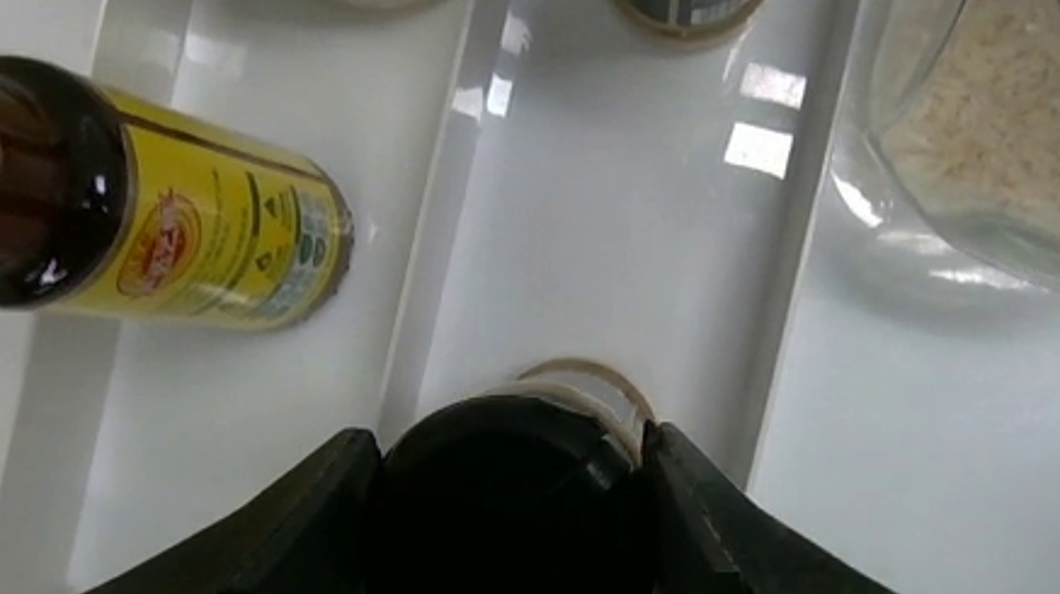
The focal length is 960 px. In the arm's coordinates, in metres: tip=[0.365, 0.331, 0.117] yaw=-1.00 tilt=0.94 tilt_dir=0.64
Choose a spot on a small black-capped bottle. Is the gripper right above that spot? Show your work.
Small black-capped bottle: pixel (505, 546)
Where the gripper would land: (512, 446)
Offset right in the picture ≈ 0.002 m
Offset up in the picture ≈ -0.012 m
Picture right, in the arm's axes = (cos(yaw), sin(yaw)) = (cos(-1.00), sin(-1.00)) = (0.540, -0.841)
Picture up, in the arm's axes = (-sin(yaw), cos(yaw)) = (0.841, 0.540)
Move = offset right × picture right + offset up × picture up = 0.002 × (0.540, -0.841) + (-0.012) × (0.841, 0.540) = (-0.009, -0.008) m
Target = tip + move = (0.365, 0.331) + (-0.009, -0.008) = (0.356, 0.323) m
Length of the move = √((-0.009)² + (-0.008)²) = 0.012 m
Lined up (within 0.02 m)? 0.012 < 0.02, so yes
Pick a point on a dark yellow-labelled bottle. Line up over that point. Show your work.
Dark yellow-labelled bottle: pixel (132, 231)
Where the gripper would land: (512, 446)
Offset right in the picture ≈ -0.054 m
Offset up in the picture ≈ 0.032 m
Picture right, in the arm's axes = (cos(yaw), sin(yaw)) = (cos(-1.00), sin(-1.00)) = (0.540, -0.841)
Picture up, in the arm's axes = (-sin(yaw), cos(yaw)) = (0.841, 0.540)
Move = offset right × picture right + offset up × picture up = -0.054 × (0.540, -0.841) + 0.032 × (0.841, 0.540) = (-0.002, 0.063) m
Target = tip + move = (0.365, 0.331) + (-0.002, 0.063) = (0.363, 0.394) m
Length of the move = √((-0.002)² + 0.063²) = 0.063 m
Lined up before the move (within 0.02 m)? 0.063 ≥ 0.02, so no
